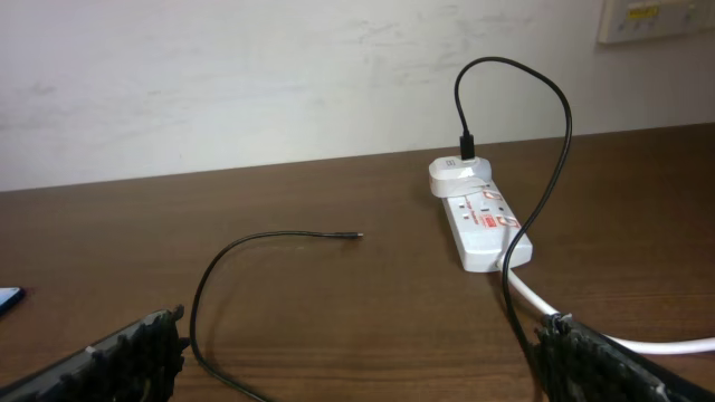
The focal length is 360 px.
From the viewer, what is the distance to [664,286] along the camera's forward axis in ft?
1.006

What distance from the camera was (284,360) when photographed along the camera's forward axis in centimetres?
29.0

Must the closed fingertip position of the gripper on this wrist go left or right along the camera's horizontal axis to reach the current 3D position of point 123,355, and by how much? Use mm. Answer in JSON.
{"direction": "left", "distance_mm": 46}

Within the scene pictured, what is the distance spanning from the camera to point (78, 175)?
0.666 meters

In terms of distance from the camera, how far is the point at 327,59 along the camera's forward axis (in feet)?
1.806

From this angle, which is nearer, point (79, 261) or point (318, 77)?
point (79, 261)

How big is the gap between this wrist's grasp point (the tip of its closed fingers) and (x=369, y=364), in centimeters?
20.4

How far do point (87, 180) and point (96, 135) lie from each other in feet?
0.330

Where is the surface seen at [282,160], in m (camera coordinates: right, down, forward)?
(-0.126, -0.070, 0.636)

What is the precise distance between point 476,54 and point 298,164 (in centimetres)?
33.2

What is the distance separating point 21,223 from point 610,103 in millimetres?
946

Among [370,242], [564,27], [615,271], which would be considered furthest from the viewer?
[564,27]

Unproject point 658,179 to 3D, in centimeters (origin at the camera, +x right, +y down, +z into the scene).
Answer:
(38.5, -2.6, 45.4)

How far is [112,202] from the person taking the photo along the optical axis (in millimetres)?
588

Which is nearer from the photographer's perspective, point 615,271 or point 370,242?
point 615,271

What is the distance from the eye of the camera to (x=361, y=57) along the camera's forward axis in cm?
54.7

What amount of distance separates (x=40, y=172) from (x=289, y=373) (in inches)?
26.87

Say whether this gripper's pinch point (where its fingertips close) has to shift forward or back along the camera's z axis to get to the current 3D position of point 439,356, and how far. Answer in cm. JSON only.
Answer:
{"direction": "forward", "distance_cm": 18.1}

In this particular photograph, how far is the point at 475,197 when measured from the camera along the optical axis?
421 millimetres

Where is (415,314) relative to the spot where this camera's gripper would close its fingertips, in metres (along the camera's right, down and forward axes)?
(0.053, 0.064, 0.219)

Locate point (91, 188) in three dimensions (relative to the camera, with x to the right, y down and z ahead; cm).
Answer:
(-47.9, -2.1, 65.4)

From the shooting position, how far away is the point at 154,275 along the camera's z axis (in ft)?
1.335

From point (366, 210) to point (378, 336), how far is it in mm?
199

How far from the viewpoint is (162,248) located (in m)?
0.453

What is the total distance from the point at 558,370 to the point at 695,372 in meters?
0.256

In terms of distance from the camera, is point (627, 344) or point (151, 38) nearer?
point (627, 344)

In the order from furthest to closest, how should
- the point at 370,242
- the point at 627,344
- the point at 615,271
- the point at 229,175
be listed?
the point at 229,175 > the point at 370,242 > the point at 615,271 > the point at 627,344
